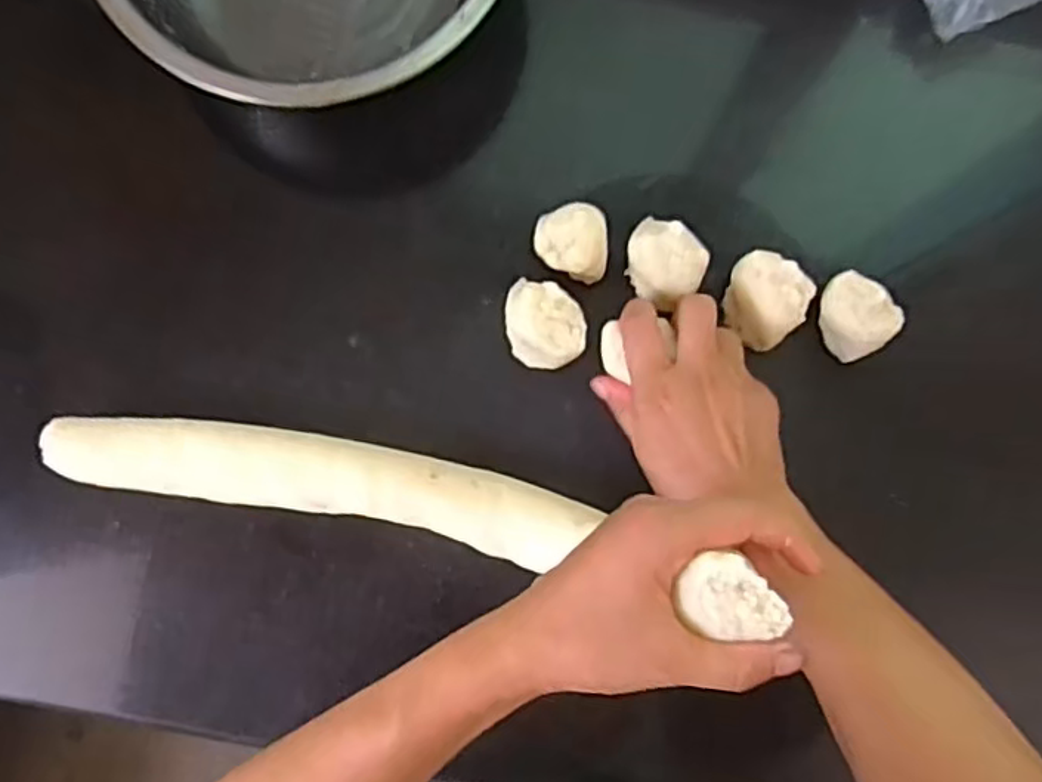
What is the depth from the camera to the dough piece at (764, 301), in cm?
48.6
